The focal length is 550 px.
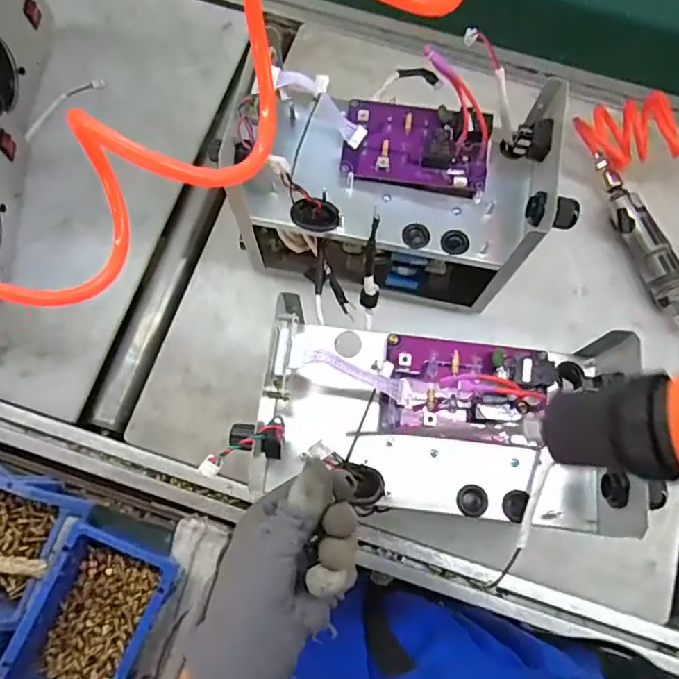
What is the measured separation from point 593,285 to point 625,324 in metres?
0.06

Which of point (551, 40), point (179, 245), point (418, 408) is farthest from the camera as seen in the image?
point (551, 40)

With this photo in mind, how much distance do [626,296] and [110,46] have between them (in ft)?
2.43

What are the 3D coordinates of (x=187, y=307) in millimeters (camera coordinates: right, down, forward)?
(-178, -38, 646)

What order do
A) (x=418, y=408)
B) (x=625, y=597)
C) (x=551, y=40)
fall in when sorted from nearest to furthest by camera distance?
(x=418, y=408)
(x=625, y=597)
(x=551, y=40)

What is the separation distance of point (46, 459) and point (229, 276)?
0.28 m

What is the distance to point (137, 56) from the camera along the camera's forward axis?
0.74m

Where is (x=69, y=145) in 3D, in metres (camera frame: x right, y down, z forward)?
(-0.342, -0.246, 0.696)

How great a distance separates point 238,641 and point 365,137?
434mm

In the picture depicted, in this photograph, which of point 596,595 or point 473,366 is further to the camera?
point 596,595

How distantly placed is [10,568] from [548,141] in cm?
60.9

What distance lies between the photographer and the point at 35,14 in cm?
69.0

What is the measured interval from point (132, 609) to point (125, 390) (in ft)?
0.78

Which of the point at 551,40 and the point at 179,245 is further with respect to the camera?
the point at 551,40

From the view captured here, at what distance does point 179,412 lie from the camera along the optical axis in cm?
61.6

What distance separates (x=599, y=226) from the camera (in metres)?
0.67

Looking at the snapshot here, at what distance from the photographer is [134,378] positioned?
640mm

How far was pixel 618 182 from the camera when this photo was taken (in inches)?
26.23

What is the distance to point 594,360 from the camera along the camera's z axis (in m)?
0.47

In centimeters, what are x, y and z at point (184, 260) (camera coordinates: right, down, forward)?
(-19.2, -9.8, 68.0)

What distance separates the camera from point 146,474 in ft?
1.95

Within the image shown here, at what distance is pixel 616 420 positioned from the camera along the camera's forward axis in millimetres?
195

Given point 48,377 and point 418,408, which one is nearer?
point 418,408
